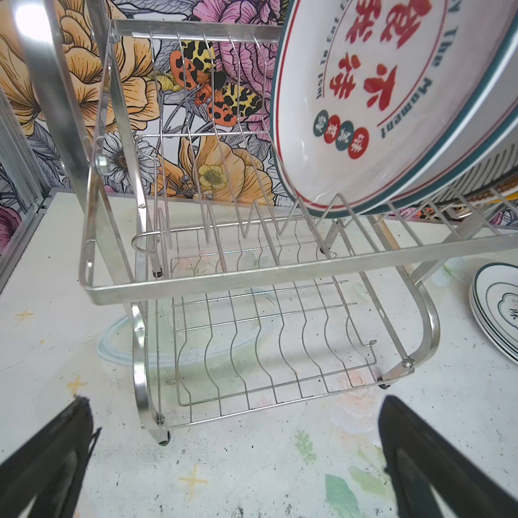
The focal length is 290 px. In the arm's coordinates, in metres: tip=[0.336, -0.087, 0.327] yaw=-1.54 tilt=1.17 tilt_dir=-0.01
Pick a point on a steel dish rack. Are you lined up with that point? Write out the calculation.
Steel dish rack: pixel (263, 322)
Going straight down, the gripper lands at: (207, 488)
Gap right in the picture ≈ 0.076 m
Gap up in the picture ≈ 0.193 m
Picture right, in the arm's axes = (cos(yaw), sin(yaw)) = (cos(-1.54), sin(-1.54)) = (0.031, -1.000)
Picture up, in the arm's axes = (-sin(yaw), cos(yaw)) = (1.000, 0.031)
Move = gap right × picture right + gap up × picture up = 0.076 × (0.031, -1.000) + 0.193 × (1.000, 0.031) = (0.195, -0.070) m
Goal = tip + move = (0.336, -0.087) + (0.195, -0.070) = (0.531, -0.157) m
Distance to move = √(0.195² + (-0.070)²) = 0.207 m
Lined up (within 0.02 m)? 0.207 ≥ 0.02, so no
